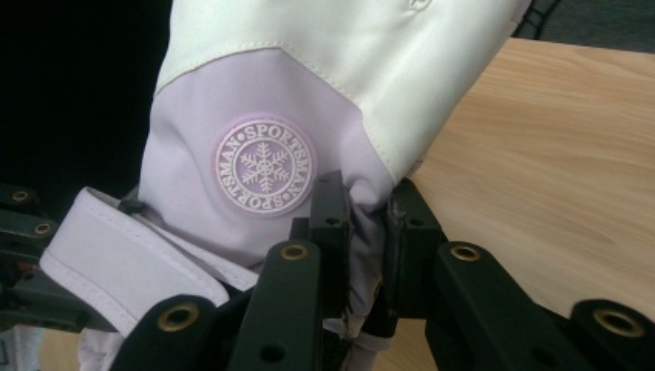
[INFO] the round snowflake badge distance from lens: 87 millimetres
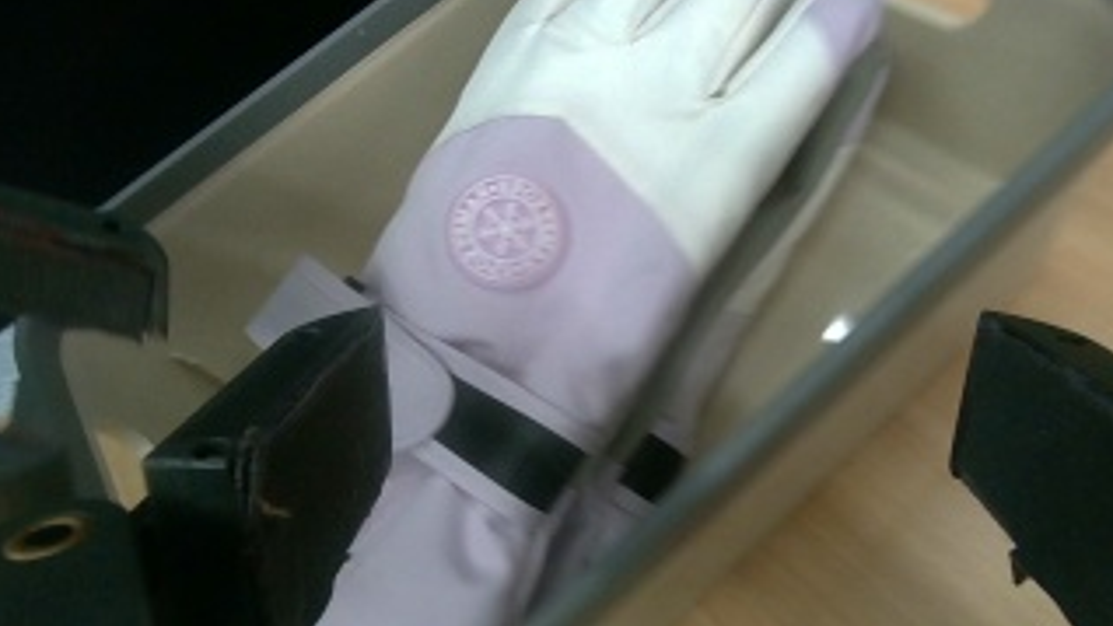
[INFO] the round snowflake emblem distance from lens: 190 millimetres
